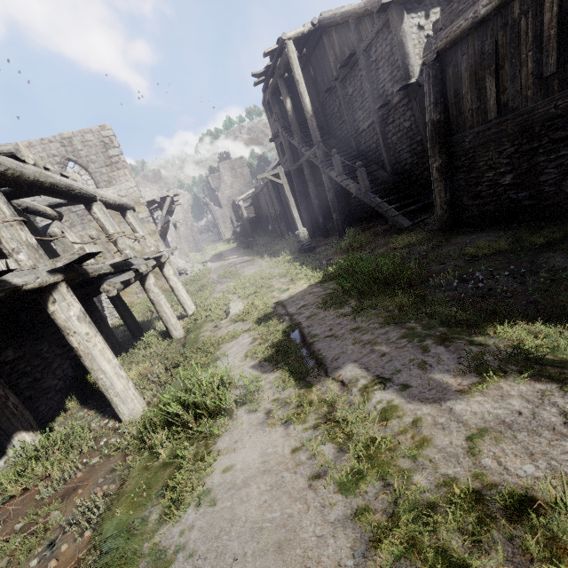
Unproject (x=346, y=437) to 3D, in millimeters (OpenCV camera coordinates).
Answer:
(567, 1396, 2574)

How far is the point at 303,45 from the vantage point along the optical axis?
1612 centimetres

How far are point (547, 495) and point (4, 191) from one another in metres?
11.1

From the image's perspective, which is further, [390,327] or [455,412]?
[390,327]

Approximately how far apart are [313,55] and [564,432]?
66.7 feet

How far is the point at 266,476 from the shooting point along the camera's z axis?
243 centimetres

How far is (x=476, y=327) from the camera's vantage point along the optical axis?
3.50 m

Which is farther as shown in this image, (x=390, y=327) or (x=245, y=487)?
(x=390, y=327)

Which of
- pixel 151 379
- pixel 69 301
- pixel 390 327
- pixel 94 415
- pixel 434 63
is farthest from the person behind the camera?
pixel 434 63

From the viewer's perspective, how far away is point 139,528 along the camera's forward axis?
2.51m

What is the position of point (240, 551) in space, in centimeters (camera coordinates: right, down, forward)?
(-29, 179, 190)

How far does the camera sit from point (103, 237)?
1855 cm

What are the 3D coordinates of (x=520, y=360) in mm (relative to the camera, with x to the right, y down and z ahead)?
(2220, 721, 2666)

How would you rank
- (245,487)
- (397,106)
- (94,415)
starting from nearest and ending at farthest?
(245,487)
(94,415)
(397,106)

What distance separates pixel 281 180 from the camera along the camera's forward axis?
1539 cm

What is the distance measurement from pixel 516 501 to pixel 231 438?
2415 millimetres

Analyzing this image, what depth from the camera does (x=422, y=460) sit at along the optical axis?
2.12 metres

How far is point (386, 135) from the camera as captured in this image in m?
13.2

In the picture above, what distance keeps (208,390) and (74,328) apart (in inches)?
96.9

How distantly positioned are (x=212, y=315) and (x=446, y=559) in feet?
25.2

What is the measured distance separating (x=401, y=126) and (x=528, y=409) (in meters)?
13.1

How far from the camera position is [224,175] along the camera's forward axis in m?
43.6

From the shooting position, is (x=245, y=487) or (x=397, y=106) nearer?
(x=245, y=487)
